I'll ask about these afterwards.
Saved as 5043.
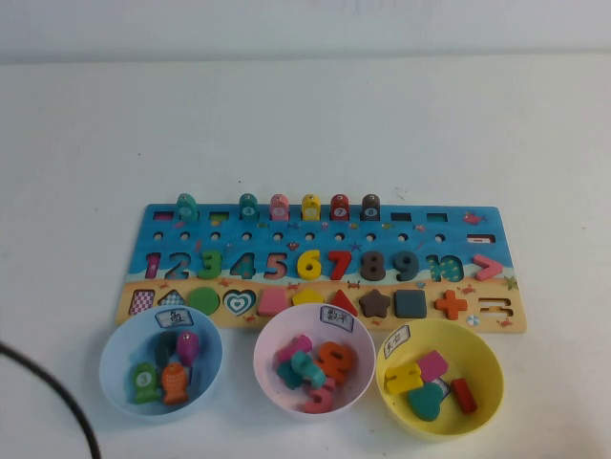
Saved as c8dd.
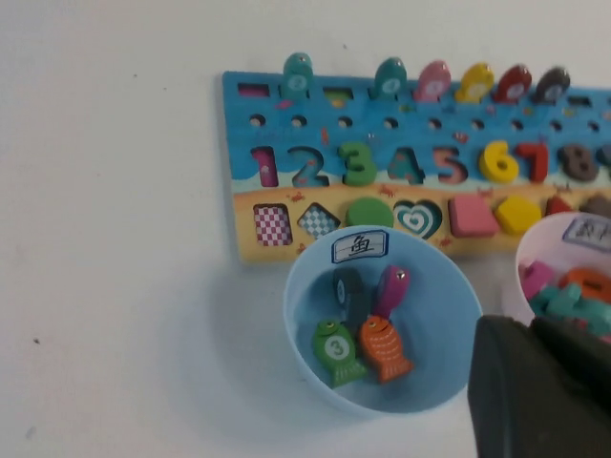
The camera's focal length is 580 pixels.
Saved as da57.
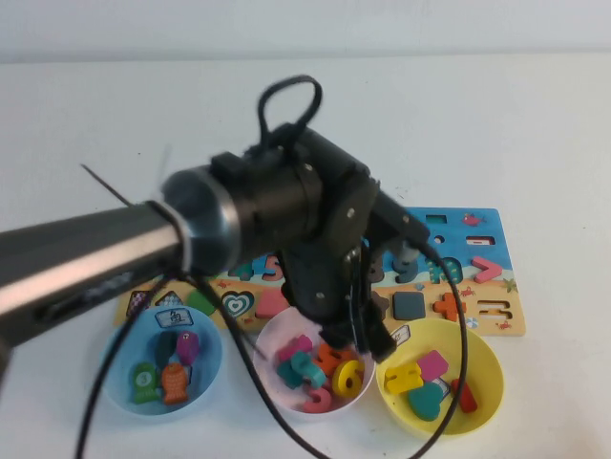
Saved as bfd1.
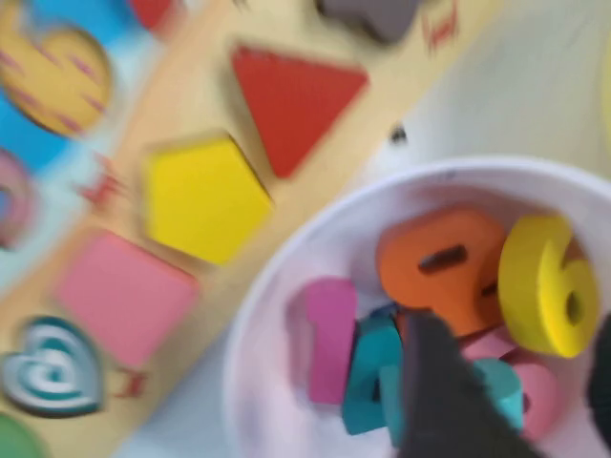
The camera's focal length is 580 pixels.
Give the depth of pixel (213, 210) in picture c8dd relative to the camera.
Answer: Looks like 15.8 inches.
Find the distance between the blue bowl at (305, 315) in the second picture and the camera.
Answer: It's 14.4 inches away.
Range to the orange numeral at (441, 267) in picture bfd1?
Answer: About 6.9 inches.
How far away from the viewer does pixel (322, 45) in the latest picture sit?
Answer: It's roughly 6.4 inches from the lens.
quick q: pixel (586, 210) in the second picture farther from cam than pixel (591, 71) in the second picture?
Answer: No.
